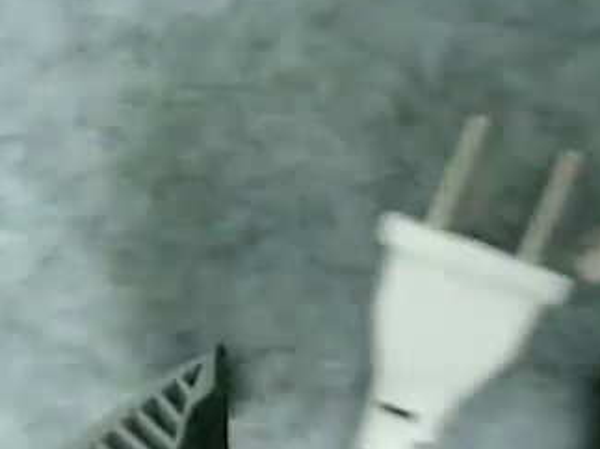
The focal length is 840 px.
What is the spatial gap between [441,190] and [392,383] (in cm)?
2.6

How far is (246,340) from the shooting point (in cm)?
11.3

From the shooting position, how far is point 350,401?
115 mm

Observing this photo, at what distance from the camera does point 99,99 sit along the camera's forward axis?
4.22 inches

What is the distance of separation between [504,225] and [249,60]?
0.039 metres

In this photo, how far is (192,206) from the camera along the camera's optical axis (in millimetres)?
110

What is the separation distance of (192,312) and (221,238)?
11 millimetres

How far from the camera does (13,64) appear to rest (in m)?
0.107

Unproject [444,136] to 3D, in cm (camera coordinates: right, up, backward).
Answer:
(1.8, 1.1, -10.6)

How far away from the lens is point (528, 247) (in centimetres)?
10.6

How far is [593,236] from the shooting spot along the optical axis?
4.26 inches

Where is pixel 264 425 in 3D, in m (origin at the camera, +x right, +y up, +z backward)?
(-0.005, -0.028, -0.116)

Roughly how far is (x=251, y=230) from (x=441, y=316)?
29 millimetres

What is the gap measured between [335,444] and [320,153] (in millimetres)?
41

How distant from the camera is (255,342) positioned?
11.3 centimetres

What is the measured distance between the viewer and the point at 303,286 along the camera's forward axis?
111mm

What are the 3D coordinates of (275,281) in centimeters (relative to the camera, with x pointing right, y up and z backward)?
(-0.3, -0.8, -11.1)
